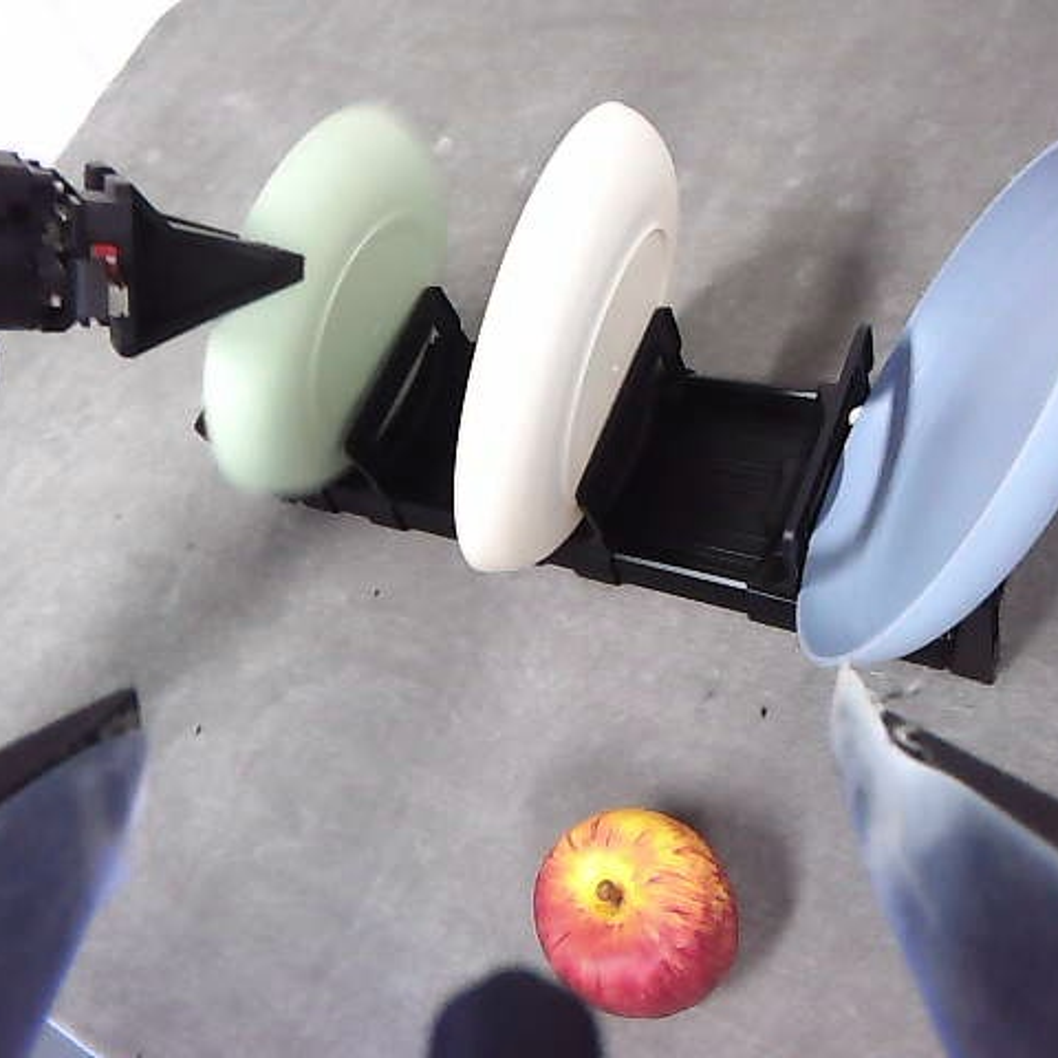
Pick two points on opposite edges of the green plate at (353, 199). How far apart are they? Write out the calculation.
Real size ≈ 18.3 cm
Opposite edges: (229, 477), (404, 126)
Size in pixels = √((404 − 229)² + (477 − 126)²) = 392 px
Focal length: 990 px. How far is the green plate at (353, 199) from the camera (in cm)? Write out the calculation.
Distance from the camera = focal length × real size ÷ size in pixels = 990 × 18.3 ÷ 392 = 46.2 cm
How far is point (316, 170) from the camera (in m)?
0.423
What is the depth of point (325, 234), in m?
0.420
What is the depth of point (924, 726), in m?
0.400
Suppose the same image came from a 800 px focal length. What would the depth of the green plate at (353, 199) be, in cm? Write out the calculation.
Distance from the camera = focal length × real size ÷ size in pixels = 800 × 18.3 ÷ 392 = 37.3 cm
